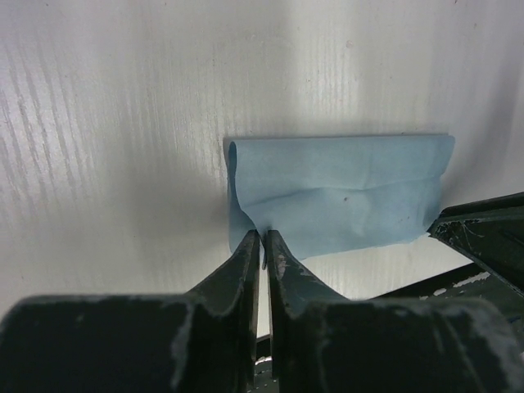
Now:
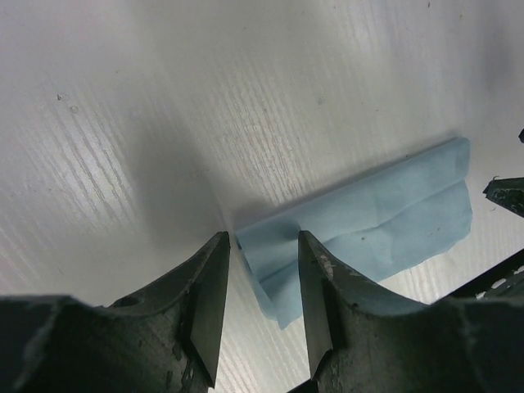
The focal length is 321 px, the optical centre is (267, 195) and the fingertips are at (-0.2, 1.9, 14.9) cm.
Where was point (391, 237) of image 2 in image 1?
[370, 208]
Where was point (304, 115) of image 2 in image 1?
[330, 50]
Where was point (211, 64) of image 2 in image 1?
out of view
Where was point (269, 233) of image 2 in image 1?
[267, 155]
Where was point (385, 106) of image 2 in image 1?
[398, 76]
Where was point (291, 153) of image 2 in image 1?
[307, 84]
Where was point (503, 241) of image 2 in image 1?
[453, 253]
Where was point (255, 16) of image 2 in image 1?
out of view
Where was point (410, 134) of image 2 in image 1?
[410, 113]
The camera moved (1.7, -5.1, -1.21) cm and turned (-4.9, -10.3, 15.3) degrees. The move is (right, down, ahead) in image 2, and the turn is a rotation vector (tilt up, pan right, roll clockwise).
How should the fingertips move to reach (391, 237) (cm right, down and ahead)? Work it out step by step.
In image 1: (370, 208)
Lens distortion: small
With the camera's turn undone = (370, 208) rotated by (4.9, 10.3, -15.3) degrees = (434, 143)
Shift in y = 143 - 237 = -94 px
Pixels from centre = 143 - 195 = -52 px
Depth = (focal length × move down - pixels from centre × move ahead) / shift = (321 × (-5.1) - (-52) × (-1.21)) / (-94) = (-1637.1 - 62.92) / (-94) = -1700.02 / (-94) = 18.1 cm
Right of the camera = (x - centre x) × depth / focal length = (391 - 267) × 18.1 / 321 = 7.0 cm
Down from the camera = (y - centre y) × depth / focal length = (237 - 195) × 18.1 / 321 = 2.4 cm
From the fingertips = (right, down, depth) - fingertips = (7.0, 2.4, 18.1) - (-0.2, 1.9, 14.9) = (7.2, 0.5, 3.2) cm
Would closing now pinch that exact spot? no
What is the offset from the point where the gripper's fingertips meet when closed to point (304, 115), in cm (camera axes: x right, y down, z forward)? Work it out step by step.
In image 1: (330, 50)
Lens distortion: small
With the camera's turn undone = (330, 50) rotated by (4.9, 10.3, -15.3) degrees = (347, -12)
Shift in y = -12 - 115 = -127 px
Pixels from centre = -12 - 195 = -207 px
Depth = (focal length × move down - pixels from centre × move ahead) / shift = (321 × (-5.1) - (-207) × (-1.21)) / (-127) = (-1637.1 - 250.47) / (-127) = -1887.57 / (-127) = 14.9 cm
Right of the camera = (x - centre x) × depth / focal length = (304 - 267) × 14.9 / 321 = 1.7 cm
Down from the camera = (y - centre y) × depth / focal length = (115 - 195) × 14.9 / 321 = -3.7 cm
From the fingertips = (right, down, depth) - fingertips = (1.7, -3.7, 14.9) - (-0.2, 1.9, 14.9) = (1.9, -5.6, 0.0) cm
Would closing now pinch that exact spot? no
